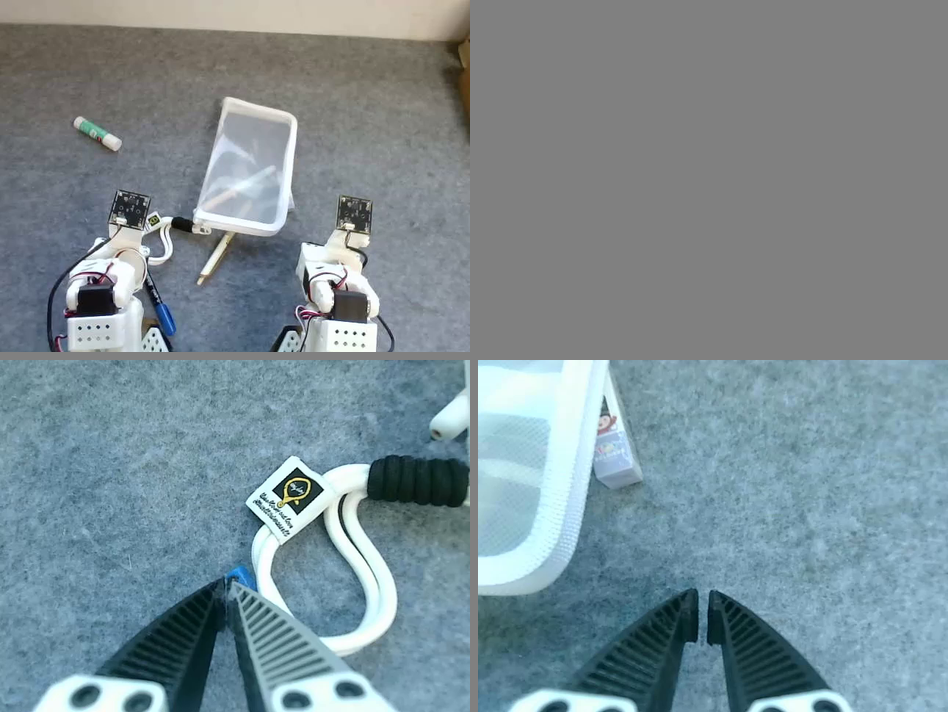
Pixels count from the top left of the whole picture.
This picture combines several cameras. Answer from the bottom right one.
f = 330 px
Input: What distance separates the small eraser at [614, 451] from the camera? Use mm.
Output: 135 millimetres
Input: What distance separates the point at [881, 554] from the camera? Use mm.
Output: 137 millimetres
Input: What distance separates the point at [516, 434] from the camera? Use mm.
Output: 141 millimetres
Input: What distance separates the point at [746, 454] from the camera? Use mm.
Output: 148 millimetres
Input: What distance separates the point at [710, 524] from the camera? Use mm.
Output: 143 millimetres
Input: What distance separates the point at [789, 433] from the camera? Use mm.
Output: 149 millimetres
